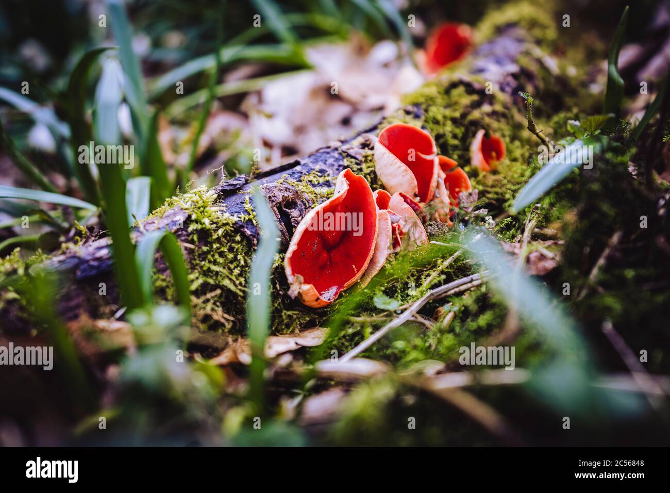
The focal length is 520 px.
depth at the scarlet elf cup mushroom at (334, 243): 17.0 centimeters
